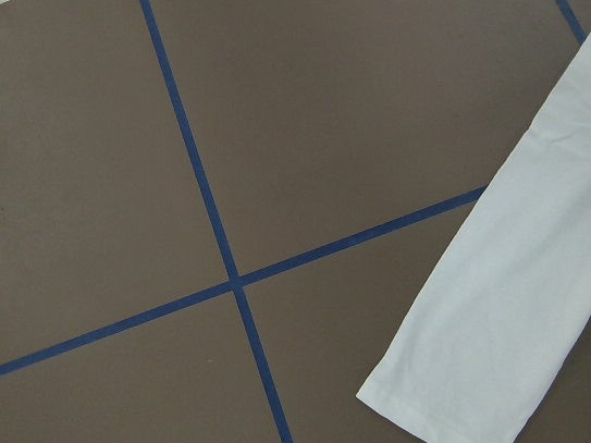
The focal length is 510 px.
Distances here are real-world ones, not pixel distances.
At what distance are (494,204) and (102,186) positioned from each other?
0.389 m

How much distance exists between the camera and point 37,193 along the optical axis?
0.530 meters

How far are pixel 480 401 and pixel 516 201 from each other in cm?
18.4

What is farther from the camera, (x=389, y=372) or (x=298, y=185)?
(x=298, y=185)

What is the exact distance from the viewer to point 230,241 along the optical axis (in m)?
0.497

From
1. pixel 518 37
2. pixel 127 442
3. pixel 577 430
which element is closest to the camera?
pixel 577 430

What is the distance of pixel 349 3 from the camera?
535mm

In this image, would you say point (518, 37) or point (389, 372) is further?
point (518, 37)

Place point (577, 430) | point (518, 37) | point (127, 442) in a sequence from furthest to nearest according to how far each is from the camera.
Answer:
1. point (518, 37)
2. point (127, 442)
3. point (577, 430)

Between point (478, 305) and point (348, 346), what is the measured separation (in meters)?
0.123

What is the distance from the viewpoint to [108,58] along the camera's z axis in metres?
0.554

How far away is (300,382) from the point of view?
1.514 feet

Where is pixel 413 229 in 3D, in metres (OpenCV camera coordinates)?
(0.111, 0.007, 0.479)

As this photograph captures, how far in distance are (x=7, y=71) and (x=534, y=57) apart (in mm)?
561

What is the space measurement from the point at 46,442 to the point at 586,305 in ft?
1.674

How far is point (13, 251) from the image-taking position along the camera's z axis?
0.519 m

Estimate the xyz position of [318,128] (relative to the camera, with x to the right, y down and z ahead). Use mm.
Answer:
(23, -93, 510)

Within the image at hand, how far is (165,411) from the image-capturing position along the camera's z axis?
18.46 inches

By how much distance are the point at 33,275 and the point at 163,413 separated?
19.3cm

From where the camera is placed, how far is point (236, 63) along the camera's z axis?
1.756 feet

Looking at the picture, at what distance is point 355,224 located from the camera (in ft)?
1.594

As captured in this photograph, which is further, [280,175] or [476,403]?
[280,175]

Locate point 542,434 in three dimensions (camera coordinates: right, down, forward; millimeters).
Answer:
(212, 183, 430)
